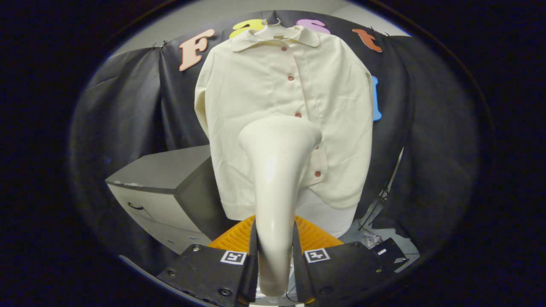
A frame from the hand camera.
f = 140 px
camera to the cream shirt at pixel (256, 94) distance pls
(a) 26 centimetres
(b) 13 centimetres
(a) 26 centimetres
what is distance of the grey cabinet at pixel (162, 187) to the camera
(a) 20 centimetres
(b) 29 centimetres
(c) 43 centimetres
(a) 20 centimetres
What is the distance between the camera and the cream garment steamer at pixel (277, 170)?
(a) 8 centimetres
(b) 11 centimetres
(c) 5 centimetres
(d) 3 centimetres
(b) 11 centimetres
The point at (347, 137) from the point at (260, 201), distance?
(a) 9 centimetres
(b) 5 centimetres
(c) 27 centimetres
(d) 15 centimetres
(c) 27 centimetres
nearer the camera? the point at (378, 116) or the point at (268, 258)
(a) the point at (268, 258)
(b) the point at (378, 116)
(a) the point at (268, 258)
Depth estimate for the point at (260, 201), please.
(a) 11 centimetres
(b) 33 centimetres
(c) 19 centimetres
(a) 11 centimetres
